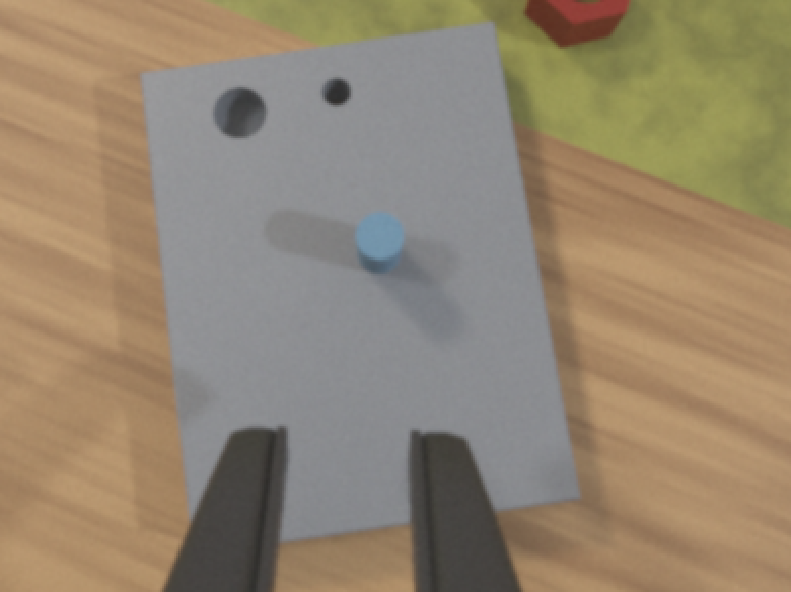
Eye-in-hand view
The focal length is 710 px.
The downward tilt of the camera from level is 81 degrees.
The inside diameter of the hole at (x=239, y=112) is 0.011 m.
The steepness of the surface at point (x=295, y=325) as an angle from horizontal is 0 degrees.
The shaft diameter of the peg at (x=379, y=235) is 0.008 m.
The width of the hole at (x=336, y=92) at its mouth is 0.006 m.
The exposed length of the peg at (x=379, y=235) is 0.014 m.
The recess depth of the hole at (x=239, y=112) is 0.007 m.
